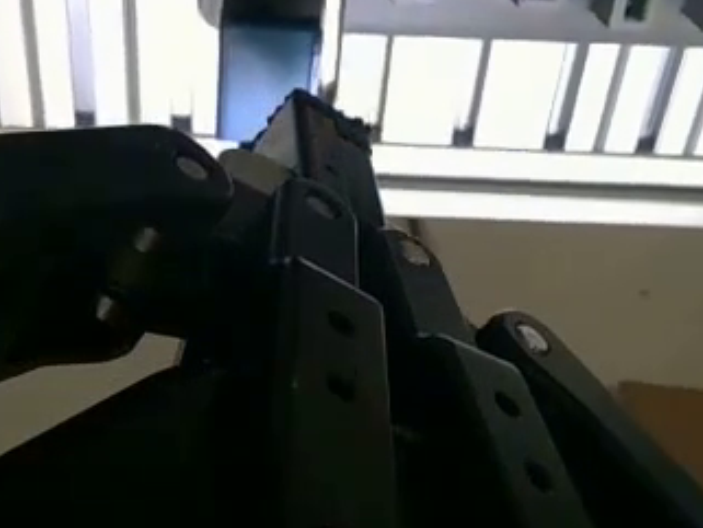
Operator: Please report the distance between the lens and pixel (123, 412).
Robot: In this image, the depth of pixel (123, 412) is roughly 76mm.
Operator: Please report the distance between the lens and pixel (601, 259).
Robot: In this image, the depth of pixel (601, 259) is roughly 1379mm.
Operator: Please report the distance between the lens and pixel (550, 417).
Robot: In this image, the depth of pixel (550, 417) is roughly 107mm.
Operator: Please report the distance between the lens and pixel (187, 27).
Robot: In this image, the depth of pixel (187, 27) is roughly 331mm.
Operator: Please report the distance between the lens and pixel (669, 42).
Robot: In this image, the depth of pixel (669, 42) is roughly 341mm.
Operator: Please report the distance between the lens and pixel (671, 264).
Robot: In this image, the depth of pixel (671, 264) is roughly 1378mm.
